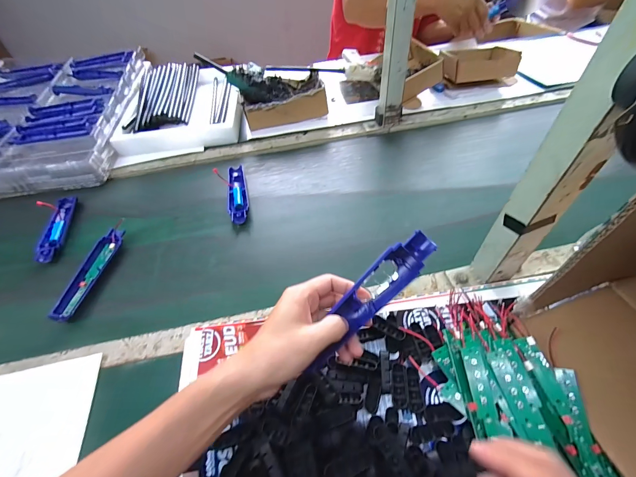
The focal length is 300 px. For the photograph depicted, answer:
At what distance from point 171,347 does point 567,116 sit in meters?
0.515

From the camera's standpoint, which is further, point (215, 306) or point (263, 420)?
point (215, 306)

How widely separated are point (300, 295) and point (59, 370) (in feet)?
1.187

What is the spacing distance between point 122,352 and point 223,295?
15.3cm

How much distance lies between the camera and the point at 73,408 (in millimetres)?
363

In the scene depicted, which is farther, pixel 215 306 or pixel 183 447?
pixel 215 306

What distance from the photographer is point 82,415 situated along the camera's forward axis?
14.11 inches

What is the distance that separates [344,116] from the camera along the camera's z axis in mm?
753

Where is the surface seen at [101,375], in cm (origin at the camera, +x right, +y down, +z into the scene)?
(-28.1, 17.8, 38.7)

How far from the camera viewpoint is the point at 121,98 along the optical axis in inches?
30.93

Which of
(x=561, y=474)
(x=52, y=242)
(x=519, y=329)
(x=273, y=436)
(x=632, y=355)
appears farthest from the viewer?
(x=52, y=242)

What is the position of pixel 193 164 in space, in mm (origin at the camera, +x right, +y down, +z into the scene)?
(-285, -169, 683)

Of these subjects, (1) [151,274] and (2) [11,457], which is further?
(1) [151,274]

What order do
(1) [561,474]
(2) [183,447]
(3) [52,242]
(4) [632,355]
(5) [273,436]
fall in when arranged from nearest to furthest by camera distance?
(1) [561,474] → (2) [183,447] → (5) [273,436] → (4) [632,355] → (3) [52,242]

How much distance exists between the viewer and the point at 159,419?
234 mm

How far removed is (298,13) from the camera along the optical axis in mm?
1849

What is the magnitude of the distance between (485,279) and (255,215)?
0.396 metres

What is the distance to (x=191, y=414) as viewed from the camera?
0.772 feet

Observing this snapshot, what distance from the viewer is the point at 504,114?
726 mm

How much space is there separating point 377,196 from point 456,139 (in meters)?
0.278

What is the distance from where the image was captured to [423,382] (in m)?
0.346

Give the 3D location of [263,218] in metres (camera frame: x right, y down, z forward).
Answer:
(-0.102, -0.036, 0.553)

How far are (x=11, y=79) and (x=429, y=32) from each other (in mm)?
1360
